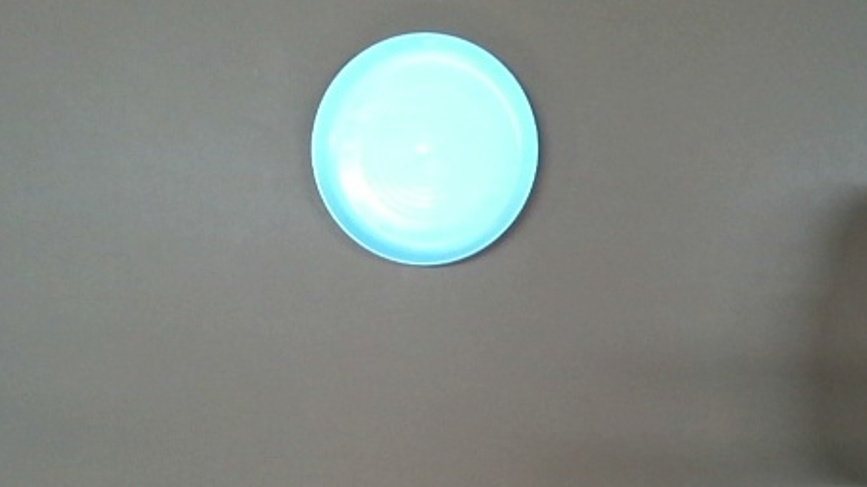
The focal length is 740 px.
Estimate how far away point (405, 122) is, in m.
0.603
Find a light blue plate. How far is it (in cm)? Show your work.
Pixel: (424, 130)
Endpoints: (424, 33), (424, 265)
Size in the image = 265 − 33 = 232 px
True size ≈ 18.5 cm
Depth = focal length × true size / size in the image = 740 × 18.5 / 232 = 59.0 cm
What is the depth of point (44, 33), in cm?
61.3
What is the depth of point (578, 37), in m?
0.599
